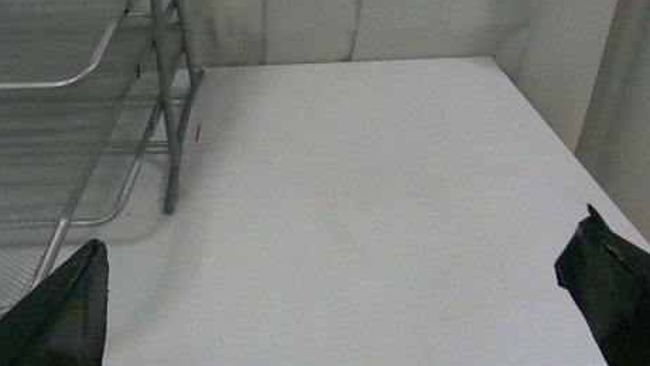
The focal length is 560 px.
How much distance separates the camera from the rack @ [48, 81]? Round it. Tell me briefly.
39 cm.
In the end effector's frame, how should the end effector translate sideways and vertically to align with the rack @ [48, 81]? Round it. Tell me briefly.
Shift 16 cm left and 10 cm down.
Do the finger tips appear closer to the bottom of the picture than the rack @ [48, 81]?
Yes.
